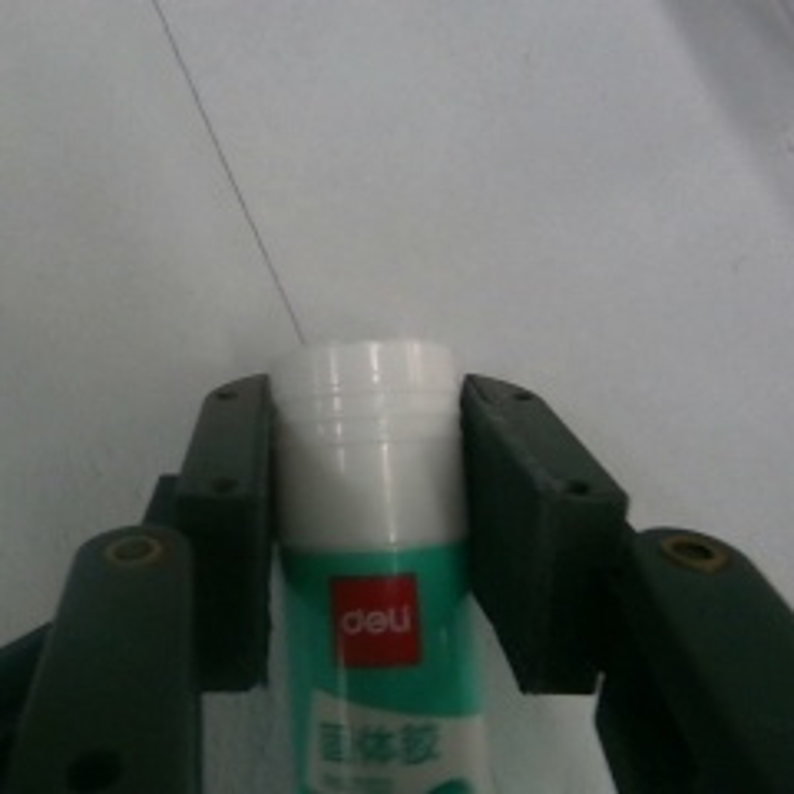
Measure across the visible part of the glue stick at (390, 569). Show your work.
True span ~ 2.1 cm
Opposite edges: (287, 578), (465, 564)
Span in the image = sqrt((465 - 287)**2 + (578 - 564)**2) = 179 px
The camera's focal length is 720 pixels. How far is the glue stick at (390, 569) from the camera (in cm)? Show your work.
Distance from the camera = focal length * true span / span in the image = 720 * 2.1 / 179 = 8.4 cm
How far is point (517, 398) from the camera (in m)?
0.089
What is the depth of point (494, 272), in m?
0.115
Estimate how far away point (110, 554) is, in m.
0.069
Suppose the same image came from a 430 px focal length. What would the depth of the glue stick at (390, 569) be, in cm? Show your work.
Distance from the camera = focal length * true span / span in the image = 430 * 2.1 / 179 = 5.0 cm
